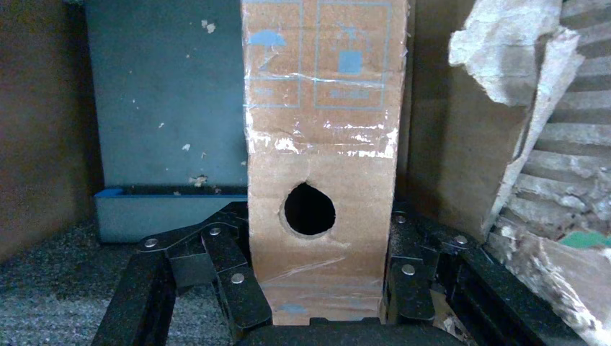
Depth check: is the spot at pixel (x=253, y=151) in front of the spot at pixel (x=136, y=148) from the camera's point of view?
yep

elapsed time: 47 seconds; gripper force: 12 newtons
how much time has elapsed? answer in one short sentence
47 seconds have elapsed.

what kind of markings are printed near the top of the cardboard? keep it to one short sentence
there are blue symbols printed inside blue outlined boxes.

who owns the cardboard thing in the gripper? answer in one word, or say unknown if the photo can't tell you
unknown

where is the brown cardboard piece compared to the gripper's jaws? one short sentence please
it's between the two black jaws of the gripper.

